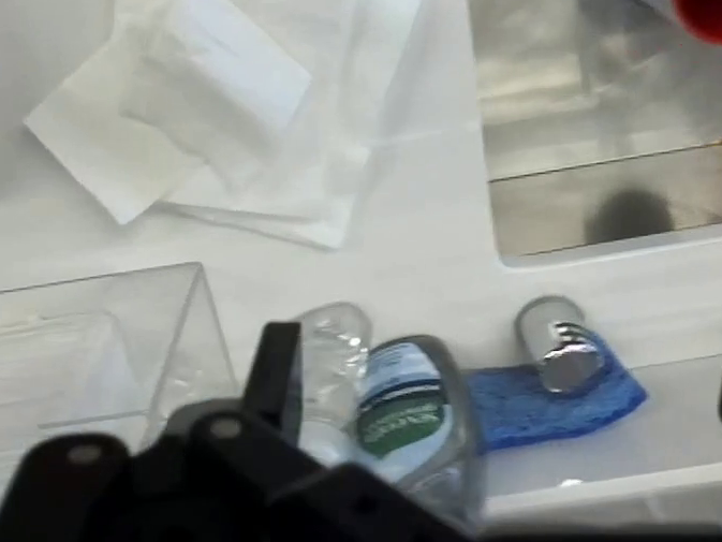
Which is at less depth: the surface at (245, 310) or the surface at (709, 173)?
surface at (245, 310)

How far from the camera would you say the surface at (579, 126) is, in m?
0.654

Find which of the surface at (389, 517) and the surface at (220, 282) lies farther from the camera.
surface at (220, 282)

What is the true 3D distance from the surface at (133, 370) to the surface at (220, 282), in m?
0.106

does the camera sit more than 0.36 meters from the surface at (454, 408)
yes

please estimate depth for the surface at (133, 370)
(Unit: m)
0.409

